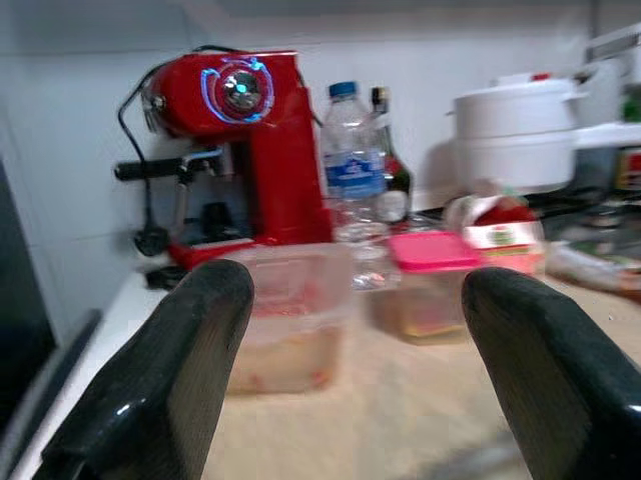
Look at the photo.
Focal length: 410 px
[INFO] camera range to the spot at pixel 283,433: 23.5 centimetres.
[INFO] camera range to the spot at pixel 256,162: 53.8 centimetres.
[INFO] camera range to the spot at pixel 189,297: 7.5 centimetres.
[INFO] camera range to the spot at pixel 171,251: 57.1 centimetres.
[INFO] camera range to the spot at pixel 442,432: 23.2 centimetres.
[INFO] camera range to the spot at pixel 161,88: 49.8 centimetres.
